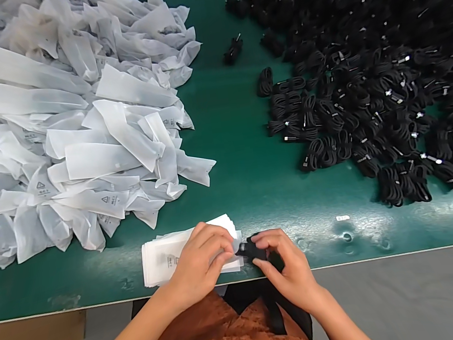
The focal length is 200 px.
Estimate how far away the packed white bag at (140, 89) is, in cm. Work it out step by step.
Endpoints: (101, 78), (178, 100)
Real span ≈ 17.1 cm
Apparent span = sqrt((178 - 101)^2 + (100 - 78)^2) = 80 px
Depth = focal length * real span / apparent span = 200 * 17.1 / 80 = 42.8 cm
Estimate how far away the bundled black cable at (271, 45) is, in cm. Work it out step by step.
Endpoints: (263, 34), (283, 52)
Real span ≈ 7.8 cm
Apparent span = sqrt((283 - 263)^2 + (52 - 34)^2) = 27 px
Depth = focal length * real span / apparent span = 200 * 7.8 / 27 = 57.8 cm
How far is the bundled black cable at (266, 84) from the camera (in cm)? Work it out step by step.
Endpoints: (265, 68), (265, 97)
Real span ≈ 7.7 cm
Apparent span = 97 - 68 = 29 px
Depth = focal length * real span / apparent span = 200 * 7.7 / 29 = 53.1 cm
